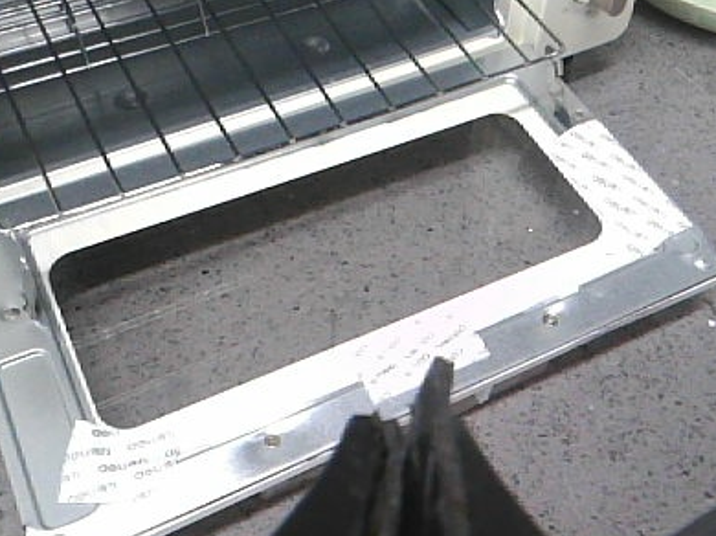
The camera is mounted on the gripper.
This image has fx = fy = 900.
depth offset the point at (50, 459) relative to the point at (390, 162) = -14.3 centimeters
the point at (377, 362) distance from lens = 34.3 centimeters
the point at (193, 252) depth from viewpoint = 42.2 centimeters
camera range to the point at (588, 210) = 39.7 centimeters
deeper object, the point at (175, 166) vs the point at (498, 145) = The point at (498, 145)
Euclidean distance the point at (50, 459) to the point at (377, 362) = 11.9 centimeters
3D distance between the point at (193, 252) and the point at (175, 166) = 4.3 centimeters
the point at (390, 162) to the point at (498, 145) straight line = 5.8 centimeters
